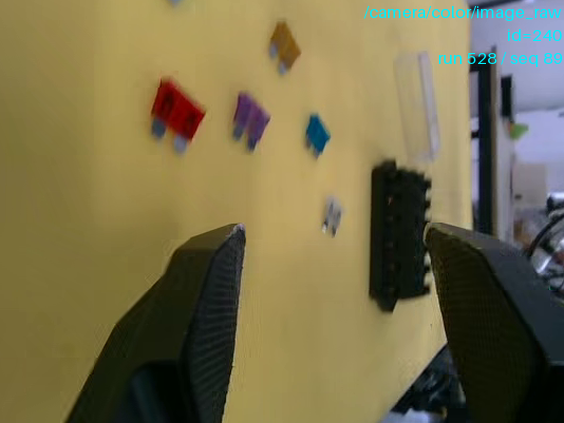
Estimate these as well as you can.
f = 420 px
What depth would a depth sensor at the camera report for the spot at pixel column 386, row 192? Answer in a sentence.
From the viewpoint of this photo, the spot at pixel column 386, row 192 is 285 mm away.
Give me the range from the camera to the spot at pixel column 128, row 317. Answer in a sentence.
From the lens, the spot at pixel column 128, row 317 is about 65 mm away.
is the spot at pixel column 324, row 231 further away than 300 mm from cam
No
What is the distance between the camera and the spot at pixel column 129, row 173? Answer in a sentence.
The depth at the spot at pixel column 129, row 173 is 127 mm.
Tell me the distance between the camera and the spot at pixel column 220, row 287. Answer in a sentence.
Looking through the camera, the spot at pixel column 220, row 287 is about 75 mm away.
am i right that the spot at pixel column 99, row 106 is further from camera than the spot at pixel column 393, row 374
No
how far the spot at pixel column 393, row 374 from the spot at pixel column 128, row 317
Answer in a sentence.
In the real scene, the spot at pixel column 393, row 374 and the spot at pixel column 128, row 317 are separated by 297 mm, point to point.
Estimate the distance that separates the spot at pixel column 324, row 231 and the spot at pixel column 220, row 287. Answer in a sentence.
In the real scene, the spot at pixel column 324, row 231 and the spot at pixel column 220, row 287 are separated by 162 mm, point to point.
